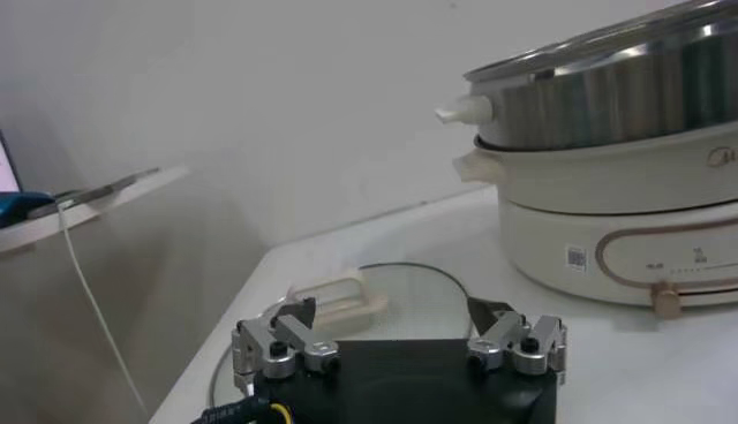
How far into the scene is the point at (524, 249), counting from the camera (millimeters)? 367mm
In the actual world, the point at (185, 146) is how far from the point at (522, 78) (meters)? 0.639m
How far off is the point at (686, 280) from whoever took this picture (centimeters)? 26.9cm
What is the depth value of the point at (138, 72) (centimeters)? 67.9cm
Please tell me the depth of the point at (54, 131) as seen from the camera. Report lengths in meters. 0.719m
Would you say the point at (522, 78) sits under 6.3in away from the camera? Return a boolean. false
